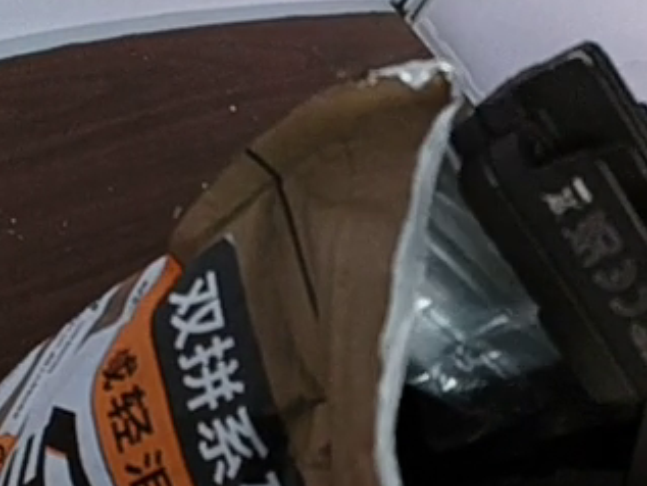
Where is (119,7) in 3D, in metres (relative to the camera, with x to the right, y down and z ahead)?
(-0.174, -0.199, 0.543)

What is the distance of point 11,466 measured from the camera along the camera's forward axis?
0.146m

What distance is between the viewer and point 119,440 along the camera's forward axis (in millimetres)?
120

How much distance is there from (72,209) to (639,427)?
379 millimetres

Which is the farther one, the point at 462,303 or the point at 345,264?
the point at 462,303

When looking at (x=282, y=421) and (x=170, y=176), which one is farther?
(x=170, y=176)

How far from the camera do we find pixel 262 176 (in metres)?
0.115

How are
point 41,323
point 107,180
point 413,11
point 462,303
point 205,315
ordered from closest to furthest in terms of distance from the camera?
point 205,315 < point 462,303 < point 41,323 < point 107,180 < point 413,11

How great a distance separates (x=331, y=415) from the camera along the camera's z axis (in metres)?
0.091

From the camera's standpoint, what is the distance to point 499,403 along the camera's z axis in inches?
5.83

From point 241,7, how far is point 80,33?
0.536 ft

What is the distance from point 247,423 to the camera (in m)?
0.104

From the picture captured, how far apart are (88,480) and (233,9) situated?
0.562 metres

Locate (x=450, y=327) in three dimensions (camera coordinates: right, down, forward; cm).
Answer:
(2.7, 1.8, 14.2)

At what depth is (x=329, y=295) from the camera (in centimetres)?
9.6

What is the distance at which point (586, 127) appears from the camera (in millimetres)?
87

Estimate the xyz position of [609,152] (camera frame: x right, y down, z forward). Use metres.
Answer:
(0.035, -0.012, 0.079)

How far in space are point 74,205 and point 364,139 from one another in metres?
0.367

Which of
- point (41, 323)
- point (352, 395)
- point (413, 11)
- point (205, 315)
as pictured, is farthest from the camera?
point (413, 11)

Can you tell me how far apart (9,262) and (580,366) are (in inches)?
14.60

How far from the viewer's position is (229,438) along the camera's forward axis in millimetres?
106

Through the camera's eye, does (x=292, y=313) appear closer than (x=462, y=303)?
Yes

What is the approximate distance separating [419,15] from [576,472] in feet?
2.356
